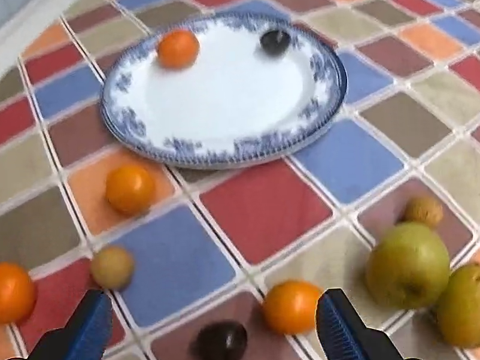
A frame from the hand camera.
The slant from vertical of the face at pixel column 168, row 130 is 75 deg.
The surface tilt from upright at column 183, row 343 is 90 deg.
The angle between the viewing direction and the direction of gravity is 37 deg.
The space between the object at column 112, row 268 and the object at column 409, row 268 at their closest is 13.4 cm.
